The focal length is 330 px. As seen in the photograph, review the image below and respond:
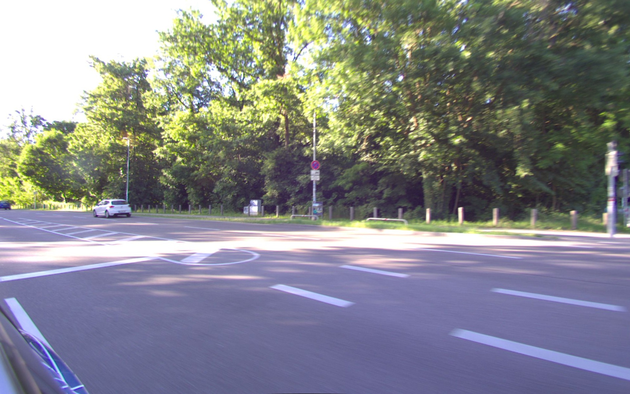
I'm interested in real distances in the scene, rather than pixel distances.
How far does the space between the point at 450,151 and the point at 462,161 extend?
139cm

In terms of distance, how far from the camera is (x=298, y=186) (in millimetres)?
25804

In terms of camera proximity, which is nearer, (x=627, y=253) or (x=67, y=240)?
(x=627, y=253)

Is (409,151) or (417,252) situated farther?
(409,151)

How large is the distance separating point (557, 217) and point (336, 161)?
552 inches

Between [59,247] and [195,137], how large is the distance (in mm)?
24422

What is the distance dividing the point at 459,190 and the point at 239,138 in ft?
64.9

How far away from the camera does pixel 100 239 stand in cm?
1239

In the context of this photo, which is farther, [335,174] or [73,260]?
[335,174]

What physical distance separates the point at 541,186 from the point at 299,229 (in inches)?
485

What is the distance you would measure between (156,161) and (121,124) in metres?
6.32

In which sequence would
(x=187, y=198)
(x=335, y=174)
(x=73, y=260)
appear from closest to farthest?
(x=73, y=260), (x=335, y=174), (x=187, y=198)

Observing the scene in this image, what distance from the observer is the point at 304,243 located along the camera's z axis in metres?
10.6

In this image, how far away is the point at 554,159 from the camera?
1578cm

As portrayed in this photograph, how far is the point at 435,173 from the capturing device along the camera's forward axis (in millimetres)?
19219

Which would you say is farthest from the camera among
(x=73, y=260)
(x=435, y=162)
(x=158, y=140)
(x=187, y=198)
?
(x=158, y=140)

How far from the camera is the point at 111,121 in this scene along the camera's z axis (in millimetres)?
40857

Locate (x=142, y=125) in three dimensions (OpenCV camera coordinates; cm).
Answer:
(-2470, -1004, 4838)

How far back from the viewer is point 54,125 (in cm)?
6980

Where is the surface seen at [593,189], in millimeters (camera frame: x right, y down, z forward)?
(15567, -344, 17972)

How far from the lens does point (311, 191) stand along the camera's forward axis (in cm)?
2527

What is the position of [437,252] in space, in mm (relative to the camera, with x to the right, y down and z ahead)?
(3289, 1431, 8452)

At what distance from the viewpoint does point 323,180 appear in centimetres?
2302
